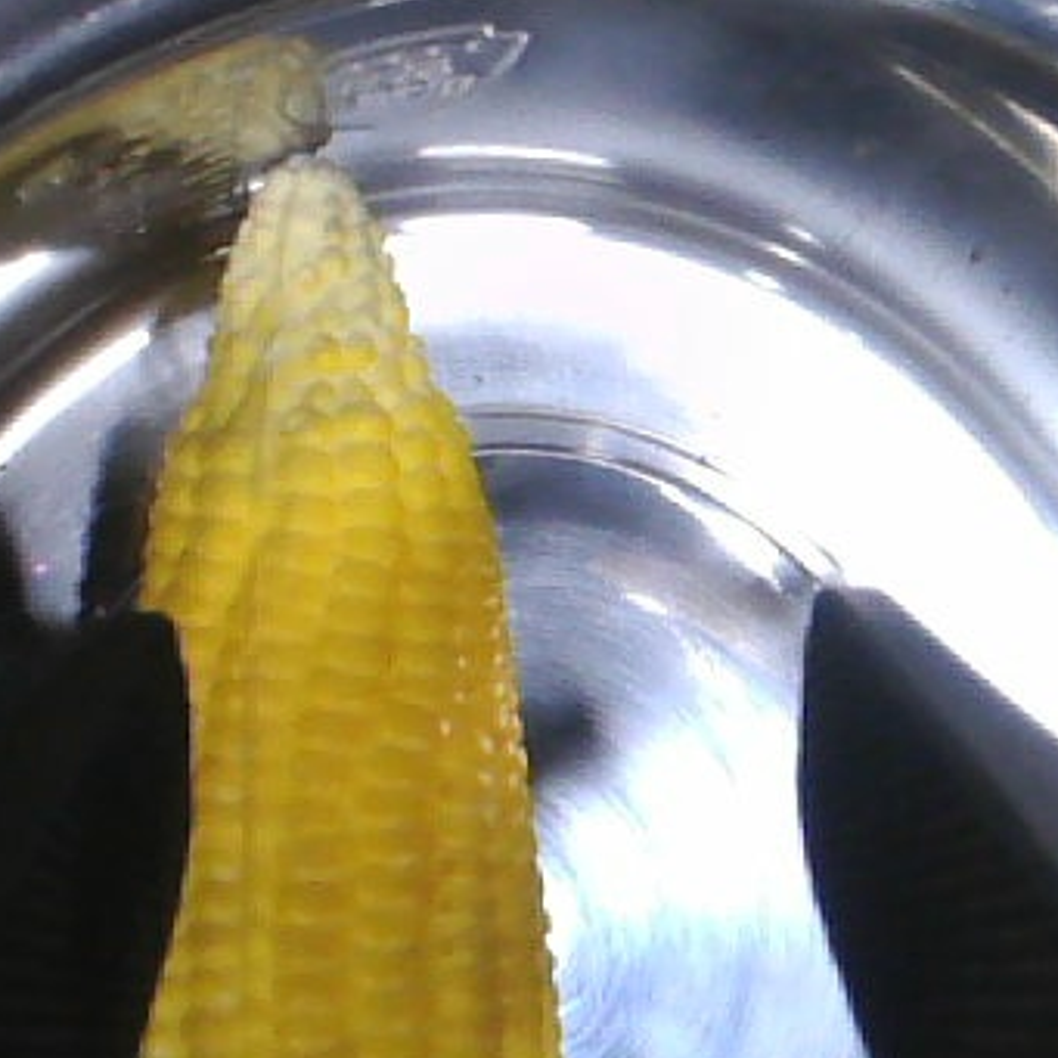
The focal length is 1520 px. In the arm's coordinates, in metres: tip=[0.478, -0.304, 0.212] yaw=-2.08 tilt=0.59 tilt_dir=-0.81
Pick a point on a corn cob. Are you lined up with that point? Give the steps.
Corn cob: pixel (358, 978)
Where the gripper would land: (415, 674)
Error right in the picture ≈ -0.005 m
Error up in the picture ≈ -0.028 m
Picture right, in the arm's axes = (cos(yaw), sin(yaw)) = (cos(-2.08), sin(-2.08)) = (-0.487, -0.873)
Picture up, in the arm's axes = (-sin(yaw), cos(yaw)) = (0.873, -0.487)
Move = error right × picture right + error up × picture up = -0.005 × (-0.487, -0.873) + (-0.028) × (0.873, -0.487) = (-0.022, 0.018) m
Goal = tip + move = (0.478, -0.304) + (-0.022, 0.018) = (0.456, -0.286) m
Distance to move = √((-0.022)² + 0.018²) = 0.028 m
Lined up (within 0.02 m)? 0.028 ≥ 0.02, so no
